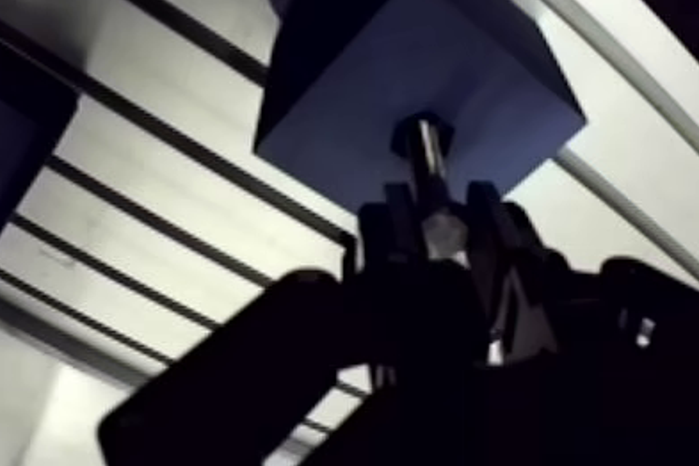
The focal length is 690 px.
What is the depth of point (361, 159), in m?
0.209
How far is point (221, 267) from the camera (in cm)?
34.1
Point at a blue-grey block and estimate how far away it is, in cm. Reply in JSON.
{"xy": [408, 41], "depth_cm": 18.6}
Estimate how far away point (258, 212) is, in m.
0.319
